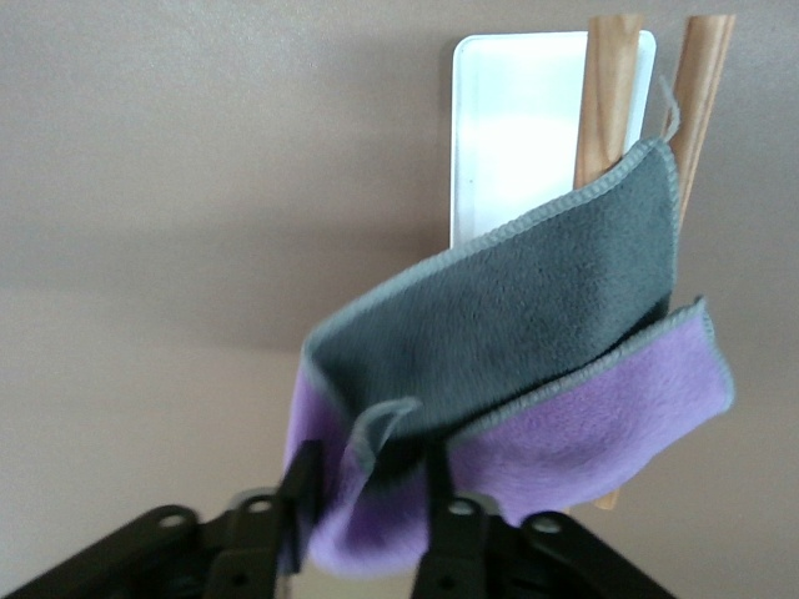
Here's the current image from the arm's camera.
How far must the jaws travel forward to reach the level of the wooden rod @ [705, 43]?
About 1.5 cm
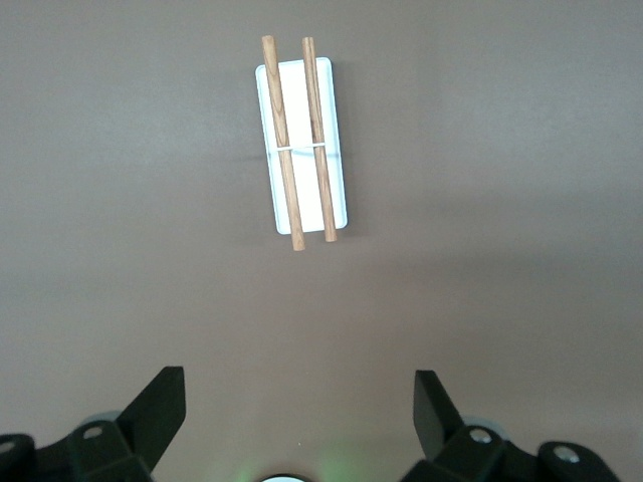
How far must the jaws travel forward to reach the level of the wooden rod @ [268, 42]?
About 27.7 cm
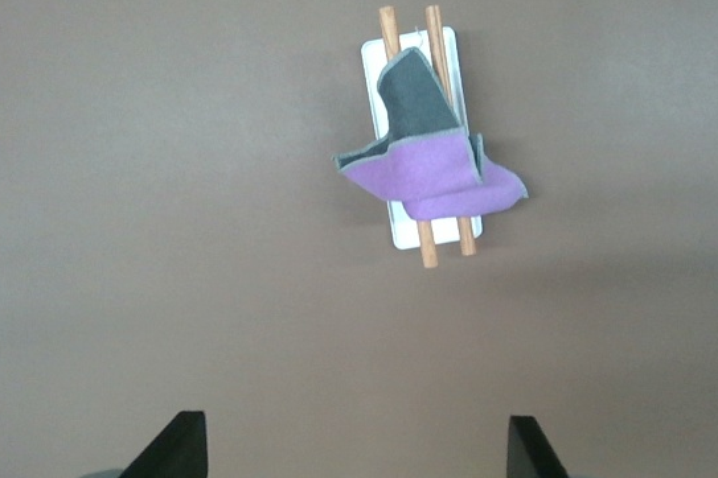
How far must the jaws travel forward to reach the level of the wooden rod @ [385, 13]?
About 31.2 cm
